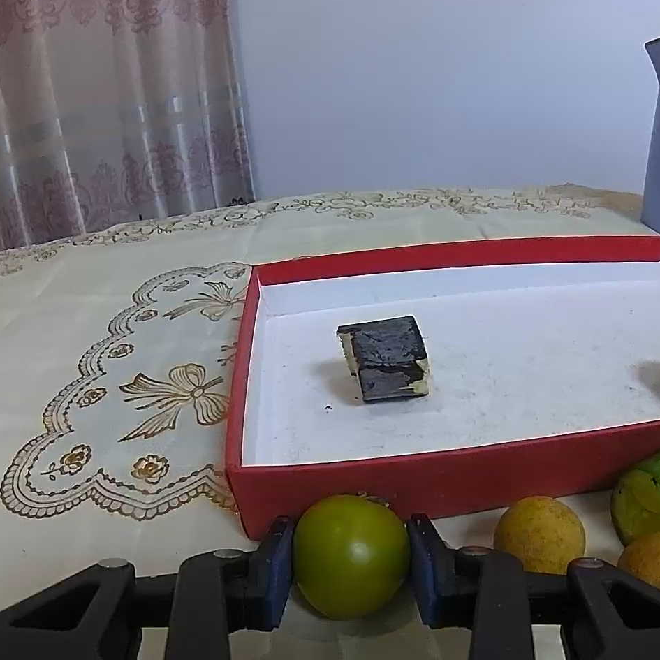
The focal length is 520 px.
**Would an on-camera flash light the dark chunk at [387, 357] less strongly than the large green fruit at [348, 543]?**
yes

**Were the photo printed and hung upside down on a wall, which of the dark chunk or the large green fruit at [348, 543] would be seen nearer the ceiling?**
the large green fruit

**Ranking the objects by how close they appear to the image's bottom edge, closest first, does the large green fruit at [348, 543] rank above the dark chunk?**
yes

